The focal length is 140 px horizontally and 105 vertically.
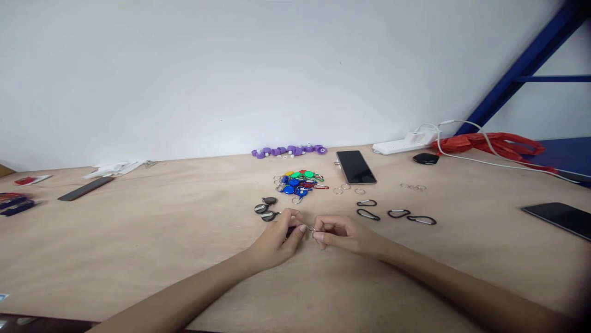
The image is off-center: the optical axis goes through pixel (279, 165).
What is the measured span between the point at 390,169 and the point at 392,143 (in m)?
0.183

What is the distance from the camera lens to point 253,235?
12.17 inches

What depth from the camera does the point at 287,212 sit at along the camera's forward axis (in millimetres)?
255

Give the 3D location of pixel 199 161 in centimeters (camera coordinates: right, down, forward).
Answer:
(-38.9, -2.6, 69.7)

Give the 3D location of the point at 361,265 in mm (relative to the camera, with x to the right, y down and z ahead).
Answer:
(134, 217, 234)

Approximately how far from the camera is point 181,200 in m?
0.446

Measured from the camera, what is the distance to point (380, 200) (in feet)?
1.156

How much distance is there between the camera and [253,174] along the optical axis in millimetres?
520

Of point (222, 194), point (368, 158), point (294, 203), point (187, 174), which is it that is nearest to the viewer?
point (294, 203)

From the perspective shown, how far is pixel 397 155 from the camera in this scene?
0.512 metres

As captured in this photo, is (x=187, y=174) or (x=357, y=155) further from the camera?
(x=187, y=174)

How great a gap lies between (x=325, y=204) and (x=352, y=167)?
0.182 m

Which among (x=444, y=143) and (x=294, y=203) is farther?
(x=444, y=143)

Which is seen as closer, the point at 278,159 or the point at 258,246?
the point at 258,246

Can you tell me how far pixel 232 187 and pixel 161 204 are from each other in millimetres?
225

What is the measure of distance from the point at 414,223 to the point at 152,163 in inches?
40.59

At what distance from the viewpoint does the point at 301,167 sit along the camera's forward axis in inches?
20.36

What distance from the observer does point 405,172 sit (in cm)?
42.7

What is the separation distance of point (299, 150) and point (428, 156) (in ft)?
1.374

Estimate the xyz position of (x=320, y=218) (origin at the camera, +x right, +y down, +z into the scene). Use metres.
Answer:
(0.072, 0.125, 0.253)

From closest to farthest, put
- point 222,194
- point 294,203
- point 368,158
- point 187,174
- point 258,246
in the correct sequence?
point 258,246
point 294,203
point 222,194
point 368,158
point 187,174

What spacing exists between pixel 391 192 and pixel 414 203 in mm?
50

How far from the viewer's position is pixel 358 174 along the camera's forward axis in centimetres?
41.9
